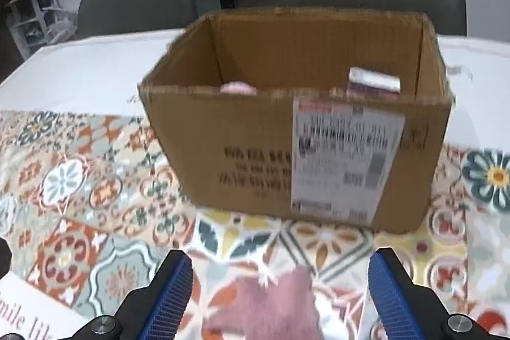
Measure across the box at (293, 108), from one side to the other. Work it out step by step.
Real span ≈ 20.2 cm
Edges: (279, 216), (307, 8)
Span in the image = √((307 − 279)² + (216 − 8)²) = 210 px
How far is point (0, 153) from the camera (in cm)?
49.8
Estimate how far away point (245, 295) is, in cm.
26.1
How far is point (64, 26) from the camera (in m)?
1.589
